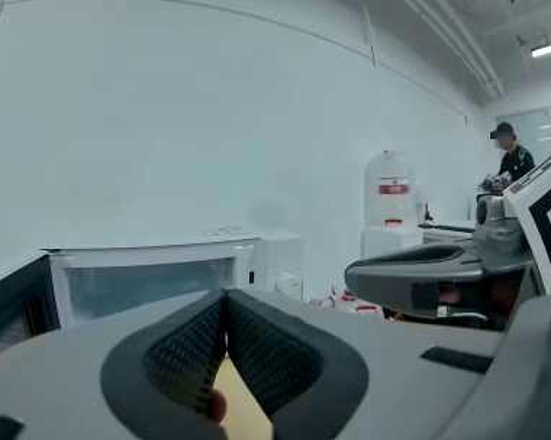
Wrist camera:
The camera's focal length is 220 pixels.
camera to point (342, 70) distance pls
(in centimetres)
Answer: ~132.4 centimetres
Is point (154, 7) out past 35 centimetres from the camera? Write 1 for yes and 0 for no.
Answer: 1
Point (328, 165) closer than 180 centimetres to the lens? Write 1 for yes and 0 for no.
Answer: 1
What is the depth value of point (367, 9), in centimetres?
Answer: ~148.8 centimetres
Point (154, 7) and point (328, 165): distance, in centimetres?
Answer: ~130.1 centimetres
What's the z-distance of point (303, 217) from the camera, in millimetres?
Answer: ~1233 millimetres
